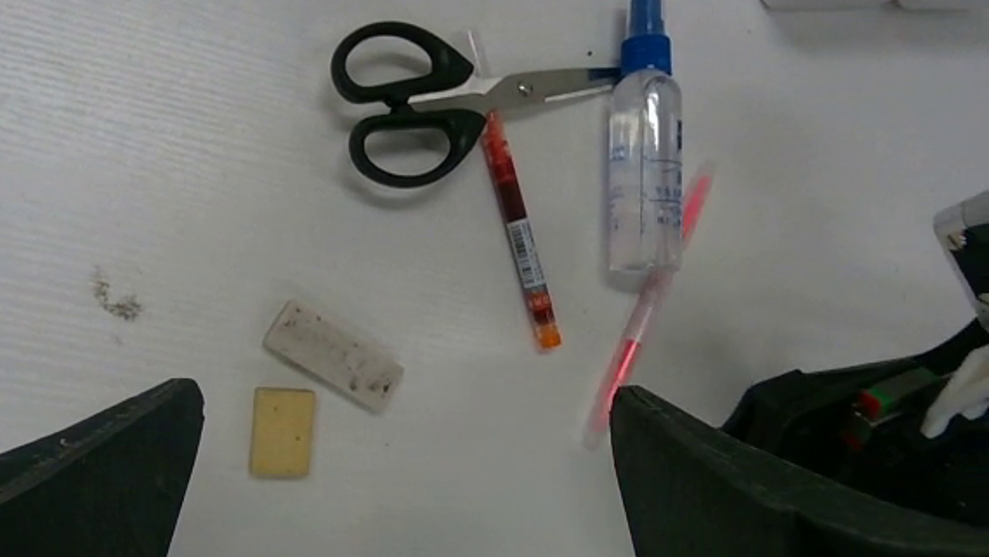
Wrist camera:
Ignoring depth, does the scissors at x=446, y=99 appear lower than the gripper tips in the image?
No.
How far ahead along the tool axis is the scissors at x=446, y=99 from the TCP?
About 0.163 m.
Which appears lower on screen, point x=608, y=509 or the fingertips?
Point x=608, y=509.
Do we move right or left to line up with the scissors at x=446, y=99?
Right.
